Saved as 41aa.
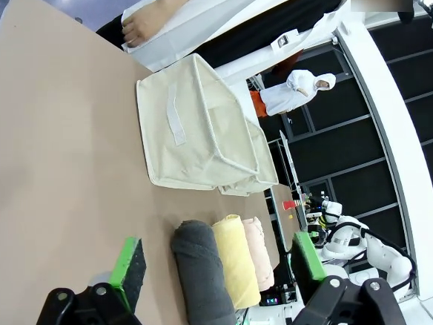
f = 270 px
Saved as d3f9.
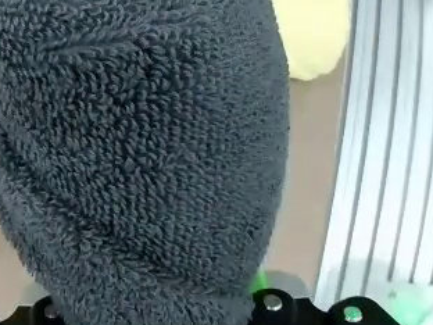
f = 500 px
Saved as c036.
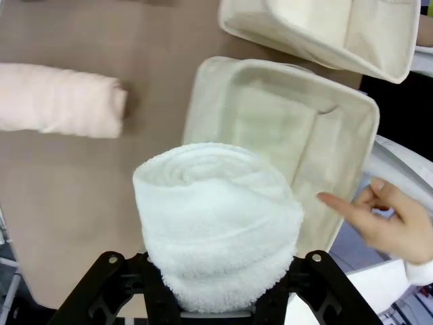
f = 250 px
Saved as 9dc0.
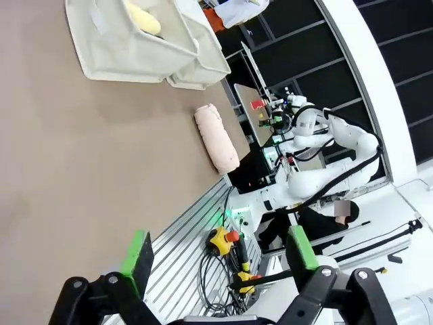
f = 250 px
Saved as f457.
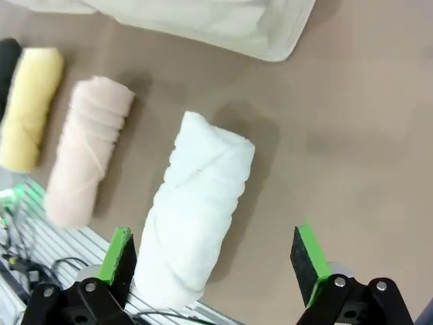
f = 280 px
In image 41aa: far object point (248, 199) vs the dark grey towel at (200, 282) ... point (248, 199)
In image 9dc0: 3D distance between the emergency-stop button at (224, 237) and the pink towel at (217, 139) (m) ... 0.35
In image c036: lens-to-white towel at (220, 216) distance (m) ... 0.09
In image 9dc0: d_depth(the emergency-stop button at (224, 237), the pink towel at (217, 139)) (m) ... 0.11
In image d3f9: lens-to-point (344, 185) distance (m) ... 0.55
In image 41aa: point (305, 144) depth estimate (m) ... 4.59
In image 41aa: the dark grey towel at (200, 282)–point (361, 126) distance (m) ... 4.71
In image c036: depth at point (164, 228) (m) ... 0.09
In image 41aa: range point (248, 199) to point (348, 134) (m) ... 4.04
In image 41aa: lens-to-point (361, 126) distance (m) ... 4.26
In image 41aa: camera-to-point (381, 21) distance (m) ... 3.98
